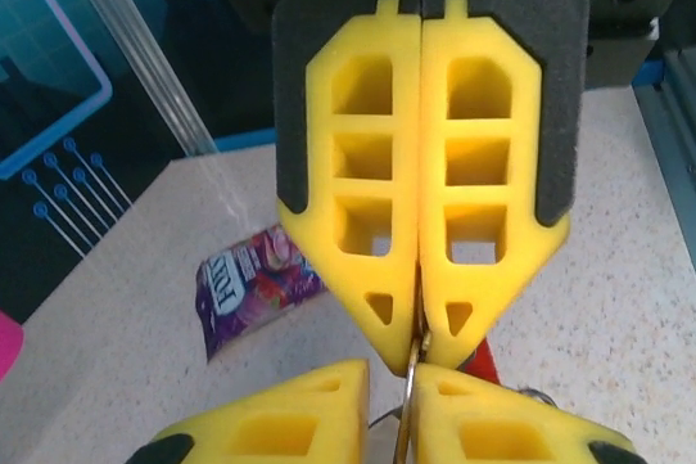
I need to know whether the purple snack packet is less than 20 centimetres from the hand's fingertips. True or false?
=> False.
